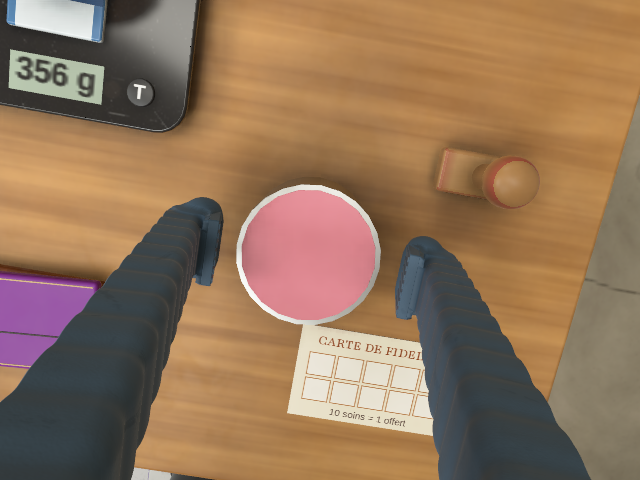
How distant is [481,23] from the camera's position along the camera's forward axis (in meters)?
0.327

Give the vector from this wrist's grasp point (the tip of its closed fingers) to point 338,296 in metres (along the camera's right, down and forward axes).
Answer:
(0.017, 0.025, -0.003)

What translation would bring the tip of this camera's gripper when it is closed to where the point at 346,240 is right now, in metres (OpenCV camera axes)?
(0.022, -0.010, -0.010)

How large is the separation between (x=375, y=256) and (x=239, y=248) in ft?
0.271

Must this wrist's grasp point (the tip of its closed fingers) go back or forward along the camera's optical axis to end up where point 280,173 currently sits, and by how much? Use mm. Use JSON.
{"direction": "forward", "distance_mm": 44}

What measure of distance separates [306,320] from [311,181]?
3.46 inches

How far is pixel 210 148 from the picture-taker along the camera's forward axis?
34.3 cm

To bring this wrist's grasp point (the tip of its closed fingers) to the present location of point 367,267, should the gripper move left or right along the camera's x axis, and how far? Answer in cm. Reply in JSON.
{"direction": "right", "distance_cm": 3.5}

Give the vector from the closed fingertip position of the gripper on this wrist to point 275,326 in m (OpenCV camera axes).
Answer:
(-0.028, 0.056, 0.067)

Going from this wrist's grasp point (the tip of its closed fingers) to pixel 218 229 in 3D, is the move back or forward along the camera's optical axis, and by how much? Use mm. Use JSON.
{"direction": "back", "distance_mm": 38}

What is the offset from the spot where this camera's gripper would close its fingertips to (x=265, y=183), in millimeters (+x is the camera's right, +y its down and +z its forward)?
(-33, -51, 45)

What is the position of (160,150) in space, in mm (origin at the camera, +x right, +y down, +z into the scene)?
(-112, -63, 343)

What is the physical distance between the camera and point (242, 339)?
0.372m

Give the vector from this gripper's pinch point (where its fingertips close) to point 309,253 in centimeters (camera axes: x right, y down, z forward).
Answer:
(0.0, -0.2, -0.8)

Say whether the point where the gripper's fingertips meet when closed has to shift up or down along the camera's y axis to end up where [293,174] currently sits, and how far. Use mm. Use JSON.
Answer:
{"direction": "up", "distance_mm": 57}

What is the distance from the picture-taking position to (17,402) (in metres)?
0.085

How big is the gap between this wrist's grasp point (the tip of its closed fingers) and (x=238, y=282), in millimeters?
84

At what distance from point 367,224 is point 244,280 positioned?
0.083 m

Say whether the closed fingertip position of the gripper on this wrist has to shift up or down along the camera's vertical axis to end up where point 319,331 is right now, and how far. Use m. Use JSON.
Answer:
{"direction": "down", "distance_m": 0.060}

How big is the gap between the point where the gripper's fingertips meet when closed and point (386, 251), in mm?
78
